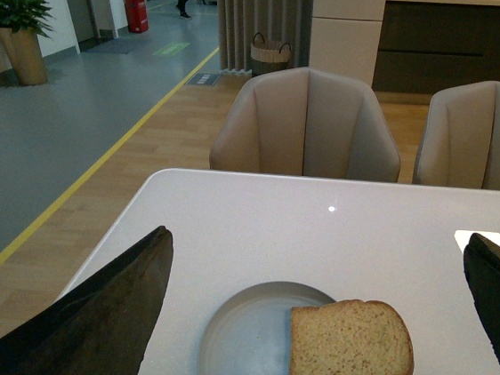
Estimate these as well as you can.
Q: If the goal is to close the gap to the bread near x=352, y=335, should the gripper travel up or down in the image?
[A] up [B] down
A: [B] down
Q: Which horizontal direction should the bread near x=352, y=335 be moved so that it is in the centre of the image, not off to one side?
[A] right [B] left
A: [B] left
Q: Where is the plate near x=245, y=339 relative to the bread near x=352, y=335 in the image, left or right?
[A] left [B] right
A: [A] left
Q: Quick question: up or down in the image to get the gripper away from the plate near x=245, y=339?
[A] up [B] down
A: [A] up
